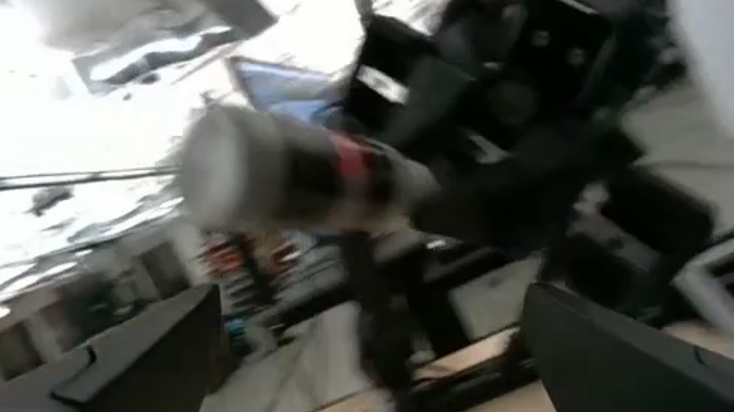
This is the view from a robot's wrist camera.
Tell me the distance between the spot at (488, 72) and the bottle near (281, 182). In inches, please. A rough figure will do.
6 in

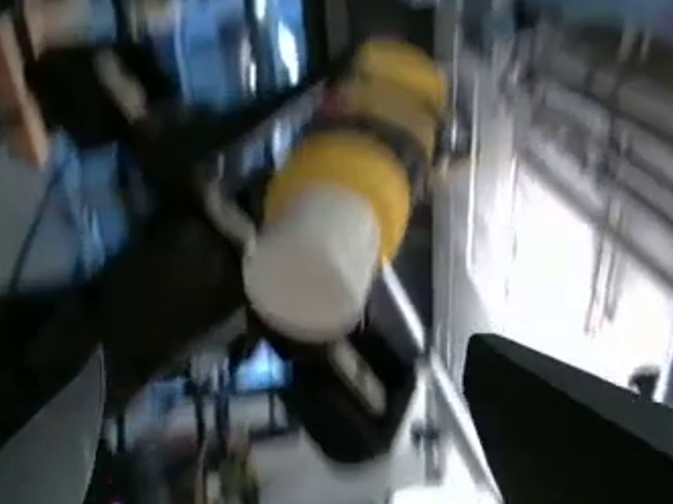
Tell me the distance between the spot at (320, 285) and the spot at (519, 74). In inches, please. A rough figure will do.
157 in

